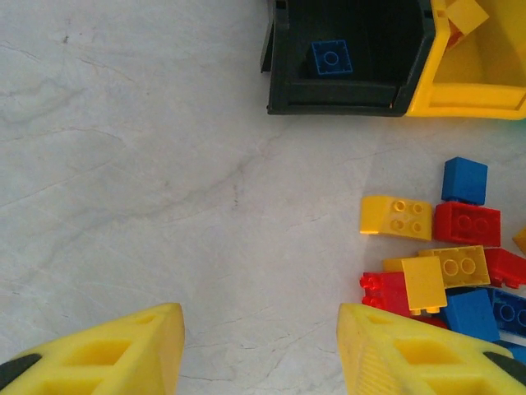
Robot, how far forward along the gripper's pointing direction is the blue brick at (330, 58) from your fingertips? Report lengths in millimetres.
Roughly 245 mm.
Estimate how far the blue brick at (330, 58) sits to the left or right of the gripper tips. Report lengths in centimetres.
I'd say 6.5 cm to the right.
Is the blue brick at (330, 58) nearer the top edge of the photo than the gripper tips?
Yes.
